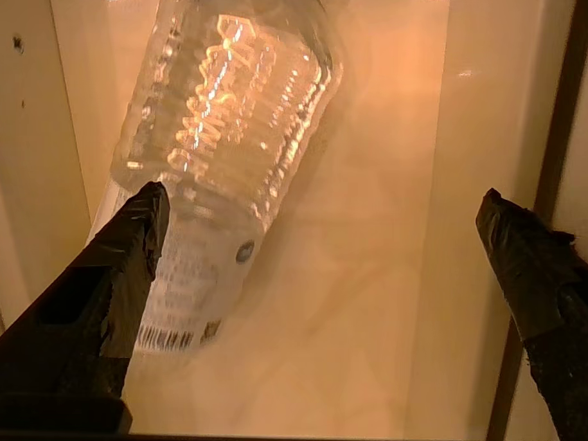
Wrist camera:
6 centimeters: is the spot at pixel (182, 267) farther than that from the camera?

yes

